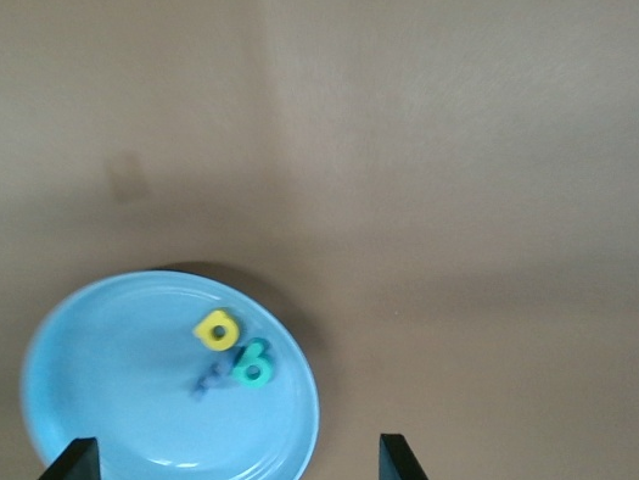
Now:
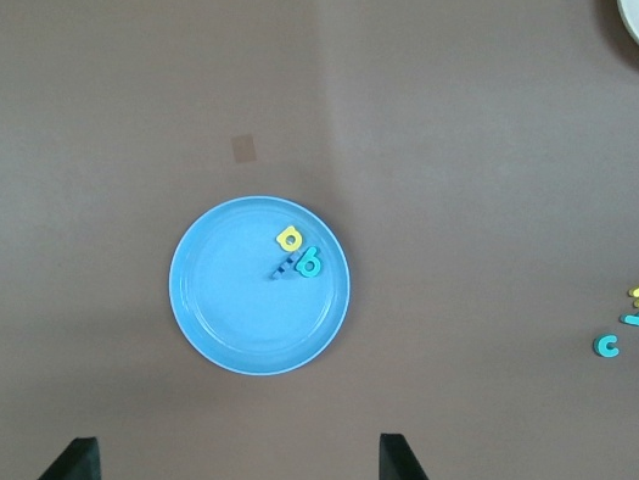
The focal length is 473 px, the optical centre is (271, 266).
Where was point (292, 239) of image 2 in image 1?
[221, 331]
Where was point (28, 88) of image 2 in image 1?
out of view
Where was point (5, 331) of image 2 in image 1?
out of view
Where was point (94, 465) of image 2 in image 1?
on the gripper
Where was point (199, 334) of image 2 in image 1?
hidden
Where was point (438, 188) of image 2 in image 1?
[474, 233]
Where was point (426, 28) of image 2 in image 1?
out of view
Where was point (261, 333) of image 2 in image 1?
[186, 464]
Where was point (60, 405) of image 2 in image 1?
out of view
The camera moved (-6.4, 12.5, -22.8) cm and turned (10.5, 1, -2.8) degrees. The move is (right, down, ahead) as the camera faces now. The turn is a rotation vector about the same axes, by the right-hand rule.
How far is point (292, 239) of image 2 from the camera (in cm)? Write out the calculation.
In image 1: (221, 331)
Lens distortion: small
Without the rotation = (221, 331) rotated by (-10.5, -1, 2.8) degrees = (205, 420)
Parallax in y = 420 - 239 = 181 px
Pixels from centre = 420 - 266 = 154 px
Depth = (focal length * move down - pixels from centre * move ahead) / parallax = (473 * 12.5 - 154 * (-22.8)) / 181 = (5912.5 - (-3511.2)) / 181 = 9423.7 / 181 = 52.1 cm
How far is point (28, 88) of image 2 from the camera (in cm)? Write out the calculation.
In image 1: out of view, so can't triangulate
Depth by eye: about 52.8 cm
